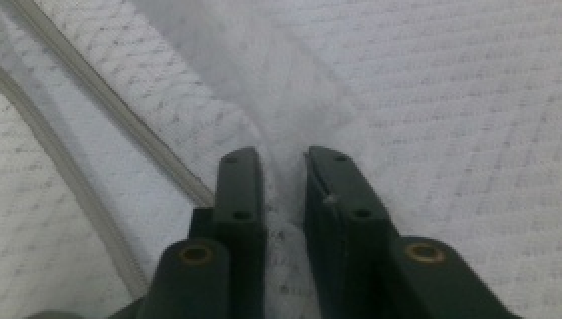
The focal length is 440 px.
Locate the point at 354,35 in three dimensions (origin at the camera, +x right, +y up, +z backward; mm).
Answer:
(24, 42, -149)

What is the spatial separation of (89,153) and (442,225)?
0.291 ft

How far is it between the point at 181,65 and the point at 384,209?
0.07 m

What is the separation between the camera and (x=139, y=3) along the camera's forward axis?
0.440 feet

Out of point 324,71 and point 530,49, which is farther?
point 530,49

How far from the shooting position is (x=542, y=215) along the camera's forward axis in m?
0.13

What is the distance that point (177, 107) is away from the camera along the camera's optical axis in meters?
0.11

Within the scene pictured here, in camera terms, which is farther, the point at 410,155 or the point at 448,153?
the point at 448,153

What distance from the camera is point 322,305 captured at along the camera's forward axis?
0.292 feet

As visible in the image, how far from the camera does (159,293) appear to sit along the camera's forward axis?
0.203 feet

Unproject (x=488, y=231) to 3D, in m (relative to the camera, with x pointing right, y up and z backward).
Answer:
(0.055, -0.019, -0.121)

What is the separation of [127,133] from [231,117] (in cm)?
2.8

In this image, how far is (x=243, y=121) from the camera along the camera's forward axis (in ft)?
0.36

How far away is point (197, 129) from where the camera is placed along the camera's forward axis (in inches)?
4.26

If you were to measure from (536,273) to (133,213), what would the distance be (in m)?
0.11

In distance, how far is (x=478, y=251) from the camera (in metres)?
0.11

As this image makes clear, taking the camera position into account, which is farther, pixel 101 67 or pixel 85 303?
pixel 101 67
